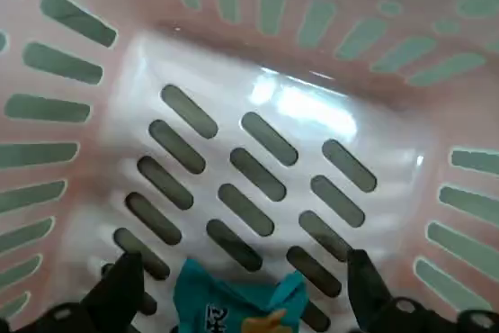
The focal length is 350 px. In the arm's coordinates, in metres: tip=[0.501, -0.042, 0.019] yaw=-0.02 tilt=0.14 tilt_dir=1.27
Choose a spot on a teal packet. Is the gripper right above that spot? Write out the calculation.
Teal packet: at (240, 305)
Spot straight below the gripper: (248, 243)
Offset right in the image ≈ -0.003 m
Offset up in the image ≈ -0.014 m
Image right, in the arm's axes = (cos(yaw), sin(yaw)) = (cos(-0.02), sin(-0.02)) = (1.000, -0.020)
Image up, in the arm's axes = (-sin(yaw), cos(yaw)) = (0.020, 1.000)
Move = offset right · image right + offset up · image up = -0.003 · (1.000, -0.020) + (-0.014) · (0.020, 1.000) = (-0.003, -0.014) m
Target = tip + move = (0.501, -0.042) + (-0.003, -0.014) = (0.498, -0.056) m
Length of the move = √((-0.003)² + (-0.014)²) = 0.014 m
Lined up (within 0.02 m)? 0.014 < 0.02, so yes
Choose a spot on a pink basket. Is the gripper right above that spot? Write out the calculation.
Pink basket: at (275, 98)
Spot straight below the gripper: (248, 243)
Offset right in the image ≈ 0.014 m
Offset up in the image ≈ 0.070 m
Image right, in the arm's axes = (cos(yaw), sin(yaw)) = (cos(-0.02), sin(-0.02)) = (1.000, -0.020)
Image up, in the arm's axes = (-sin(yaw), cos(yaw)) = (0.020, 1.000)
Move = offset right · image right + offset up · image up = 0.014 · (1.000, -0.020) + 0.070 · (0.020, 1.000) = (0.015, 0.070) m
Target = tip + move = (0.501, -0.042) + (0.015, 0.070) = (0.516, 0.028) m
Length of the move = √(0.015² + 0.070²) = 0.072 m
Lined up (within 0.02 m)? 0.072 ≥ 0.02, so no
